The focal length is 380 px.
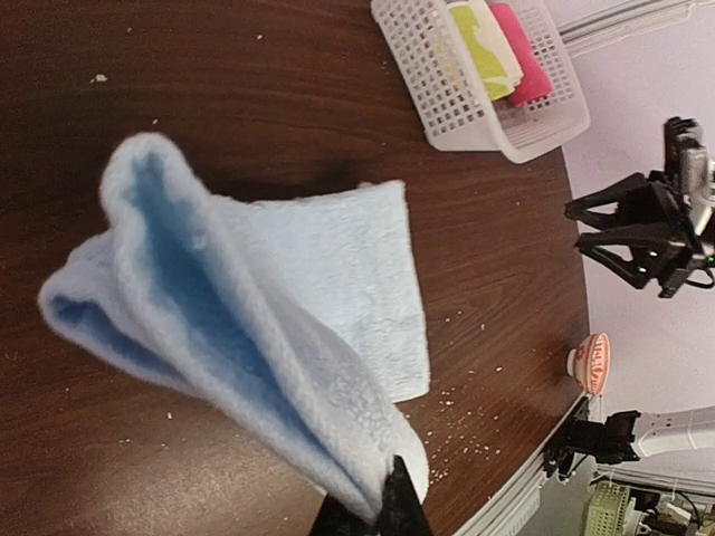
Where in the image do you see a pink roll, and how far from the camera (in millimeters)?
(524, 57), 440 millimeters

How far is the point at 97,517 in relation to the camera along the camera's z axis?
0.566 ft

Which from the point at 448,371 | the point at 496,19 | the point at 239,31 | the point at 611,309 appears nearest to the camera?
the point at 239,31

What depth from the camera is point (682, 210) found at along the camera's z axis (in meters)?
0.228

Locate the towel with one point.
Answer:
[280, 303]

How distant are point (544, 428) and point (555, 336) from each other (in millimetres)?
154

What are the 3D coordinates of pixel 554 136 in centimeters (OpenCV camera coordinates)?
(21.9, -16.6, 38.0)

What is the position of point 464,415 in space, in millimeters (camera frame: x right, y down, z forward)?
(112, 157, 404)

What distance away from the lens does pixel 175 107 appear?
227 millimetres

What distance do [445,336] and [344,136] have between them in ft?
0.736

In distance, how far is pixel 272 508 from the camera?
0.254 meters

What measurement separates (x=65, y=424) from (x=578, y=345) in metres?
0.755

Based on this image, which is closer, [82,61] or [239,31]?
[82,61]

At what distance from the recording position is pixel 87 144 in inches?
7.41

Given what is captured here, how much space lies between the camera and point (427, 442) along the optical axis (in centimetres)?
36.4

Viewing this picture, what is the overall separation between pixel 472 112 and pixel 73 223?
0.324 meters

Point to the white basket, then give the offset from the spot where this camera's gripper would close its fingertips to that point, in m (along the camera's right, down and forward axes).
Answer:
[469,127], offset (0.095, -0.194, 0.230)

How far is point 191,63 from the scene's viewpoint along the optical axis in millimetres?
232

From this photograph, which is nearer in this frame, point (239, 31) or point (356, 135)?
point (239, 31)

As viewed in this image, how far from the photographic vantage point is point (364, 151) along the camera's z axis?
1.089 ft
